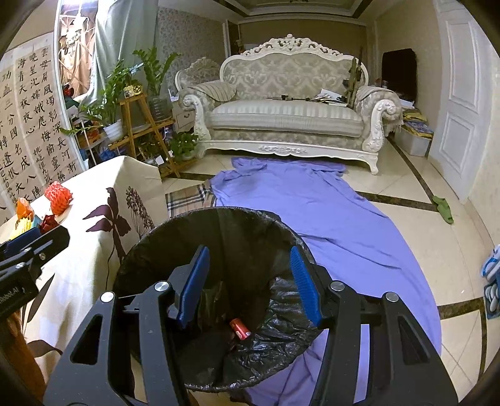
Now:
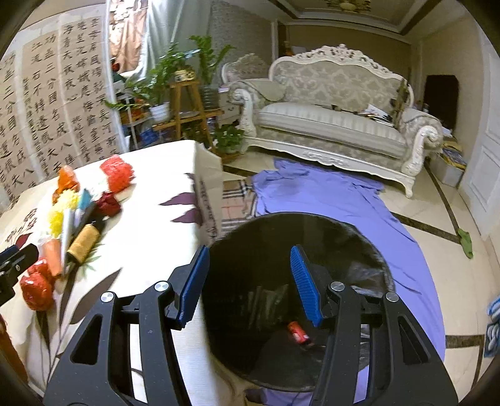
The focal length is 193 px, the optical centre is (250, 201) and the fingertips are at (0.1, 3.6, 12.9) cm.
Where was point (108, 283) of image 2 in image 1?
[46, 288]
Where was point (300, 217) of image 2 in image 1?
[214, 211]
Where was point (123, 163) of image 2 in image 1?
[61, 188]
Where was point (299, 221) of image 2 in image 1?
[213, 216]
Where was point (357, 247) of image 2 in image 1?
[276, 235]
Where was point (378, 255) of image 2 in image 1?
[298, 240]
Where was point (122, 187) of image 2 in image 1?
[62, 209]
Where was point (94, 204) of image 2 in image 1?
[37, 227]
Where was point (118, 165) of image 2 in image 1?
[56, 190]
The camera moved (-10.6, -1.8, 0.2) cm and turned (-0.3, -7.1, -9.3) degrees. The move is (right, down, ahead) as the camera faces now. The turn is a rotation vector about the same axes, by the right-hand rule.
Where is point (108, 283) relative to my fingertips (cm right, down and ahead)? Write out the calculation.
Same point in image 1: (46, 288)
Lens distortion: too large to triangulate
Depth by eye: about 14.1 cm
Right of the camera: about -14.2 cm
Down from the camera: about 8.2 cm
Offset = (right, down, depth) - fingertips = (-14.2, 8.2, 14.1) - (0.1, 3.6, 12.9) = (-14.3, 4.6, 1.2) cm
Between the fingers? no
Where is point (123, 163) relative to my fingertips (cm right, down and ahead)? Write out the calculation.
Same point in image 1: (61, 188)
Lens distortion: too large to triangulate
Depth by eye: about 26.3 cm
Right of the camera: about -20.9 cm
Down from the camera: about -6.2 cm
Offset = (right, down, depth) - fingertips = (-20.9, -6.2, 26.3) - (0.1, 3.6, 12.9) = (-21.0, -9.8, 13.4) cm
Between the fingers? no
